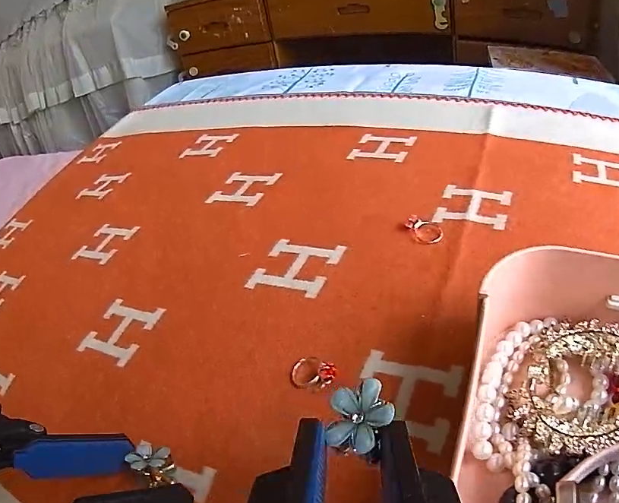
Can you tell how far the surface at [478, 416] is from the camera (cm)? It's 16.1 cm away.
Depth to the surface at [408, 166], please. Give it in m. Its depth is about 0.340 m.
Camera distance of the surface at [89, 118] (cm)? Its depth is about 151.7 cm.
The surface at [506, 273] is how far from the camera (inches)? The camera is 7.0 in from the surface at [506, 273].
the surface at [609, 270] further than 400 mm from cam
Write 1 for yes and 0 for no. 0
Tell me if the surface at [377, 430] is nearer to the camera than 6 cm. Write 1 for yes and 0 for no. 0
